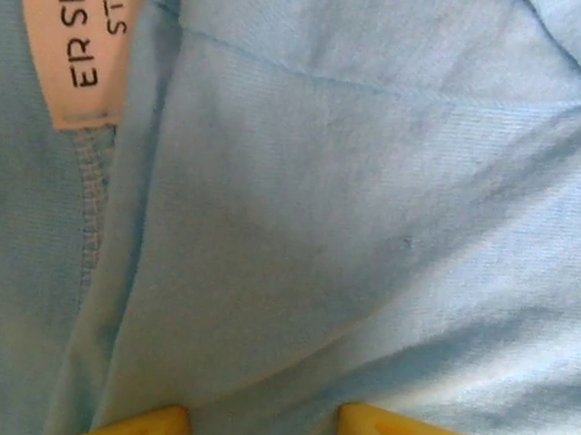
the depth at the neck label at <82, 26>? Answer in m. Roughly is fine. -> 0.07
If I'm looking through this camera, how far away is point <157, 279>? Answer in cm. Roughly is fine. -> 8
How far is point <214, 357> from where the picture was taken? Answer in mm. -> 86
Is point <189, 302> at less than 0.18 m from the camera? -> Yes
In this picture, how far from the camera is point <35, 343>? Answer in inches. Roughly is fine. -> 3
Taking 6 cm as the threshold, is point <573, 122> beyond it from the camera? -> Yes
